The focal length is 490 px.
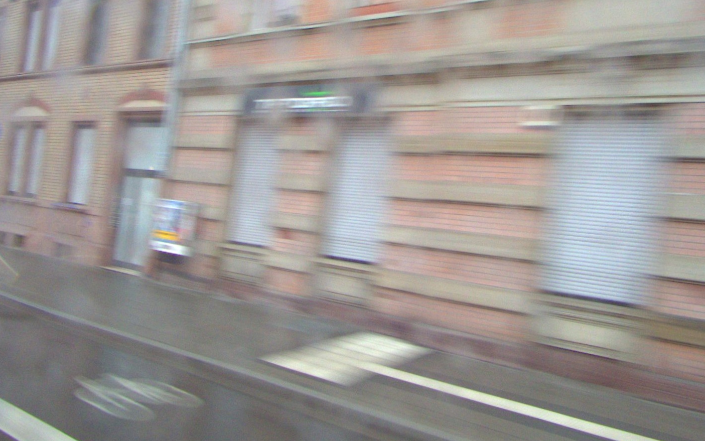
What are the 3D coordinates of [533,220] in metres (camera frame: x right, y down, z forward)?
(2.40, 0.00, 6.41)

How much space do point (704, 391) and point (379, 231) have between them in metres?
4.80

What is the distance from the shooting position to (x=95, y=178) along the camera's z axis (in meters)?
11.9

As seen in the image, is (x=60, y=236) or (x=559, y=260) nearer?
(x=559, y=260)

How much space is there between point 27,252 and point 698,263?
46.8ft

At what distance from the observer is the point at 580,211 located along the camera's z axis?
20.9 ft

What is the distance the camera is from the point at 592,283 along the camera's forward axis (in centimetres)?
619

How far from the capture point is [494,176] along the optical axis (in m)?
6.75

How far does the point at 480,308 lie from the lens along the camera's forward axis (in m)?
6.65

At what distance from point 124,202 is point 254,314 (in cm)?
560

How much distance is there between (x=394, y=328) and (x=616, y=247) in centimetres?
325

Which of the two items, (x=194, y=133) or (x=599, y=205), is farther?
(x=194, y=133)

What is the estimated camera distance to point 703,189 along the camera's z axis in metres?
5.44

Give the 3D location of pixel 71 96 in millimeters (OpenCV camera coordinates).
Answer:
(-6990, -2963, 12803)

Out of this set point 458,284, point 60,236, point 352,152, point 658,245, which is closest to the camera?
point 658,245

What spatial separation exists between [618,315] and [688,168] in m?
1.84

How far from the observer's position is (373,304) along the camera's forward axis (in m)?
7.83

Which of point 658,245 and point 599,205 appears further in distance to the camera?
point 599,205

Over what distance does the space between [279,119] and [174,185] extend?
2.91 metres

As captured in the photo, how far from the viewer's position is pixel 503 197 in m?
6.56

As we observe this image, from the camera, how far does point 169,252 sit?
9842 mm

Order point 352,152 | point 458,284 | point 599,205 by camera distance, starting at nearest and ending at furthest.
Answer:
point 599,205
point 458,284
point 352,152

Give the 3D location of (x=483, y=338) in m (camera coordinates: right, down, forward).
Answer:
(1.79, 1.55, 6.55)
